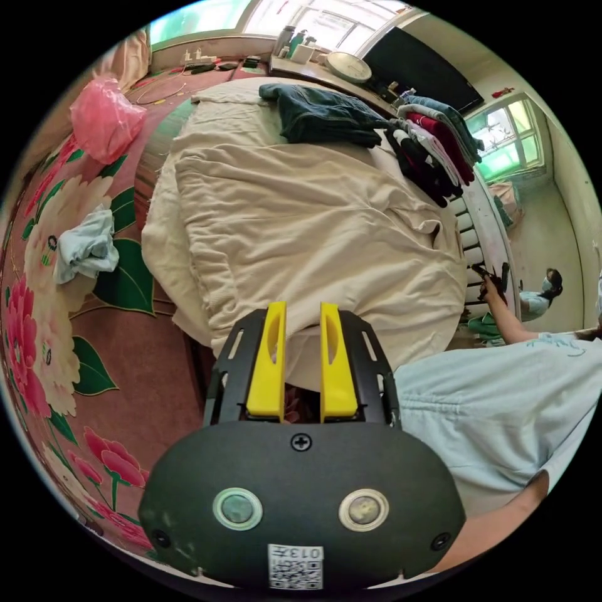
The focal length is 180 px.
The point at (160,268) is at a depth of 185mm.
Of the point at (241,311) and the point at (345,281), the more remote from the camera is the point at (345,281).
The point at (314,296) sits 242mm from the camera.
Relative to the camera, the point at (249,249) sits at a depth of 217mm.
